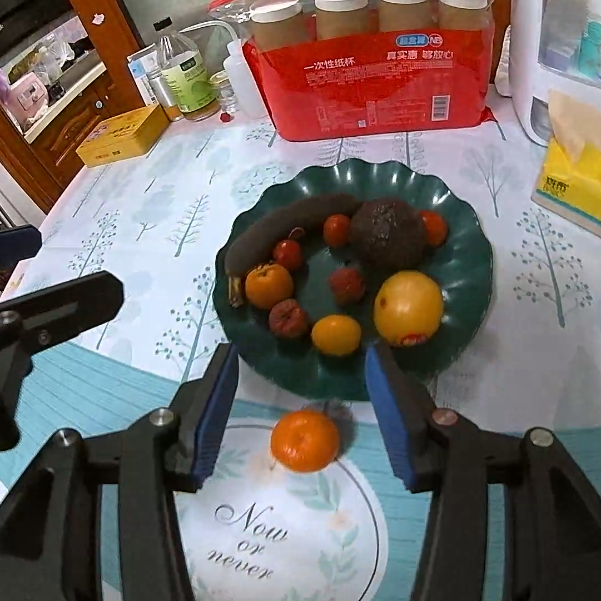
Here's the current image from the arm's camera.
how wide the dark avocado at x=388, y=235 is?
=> Something like 0.058 m.
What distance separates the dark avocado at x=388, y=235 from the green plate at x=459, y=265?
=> I'd say 0.073 m.
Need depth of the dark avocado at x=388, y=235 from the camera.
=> It's about 0.245 m away.
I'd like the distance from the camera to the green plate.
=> The green plate sits about 0.261 m away.
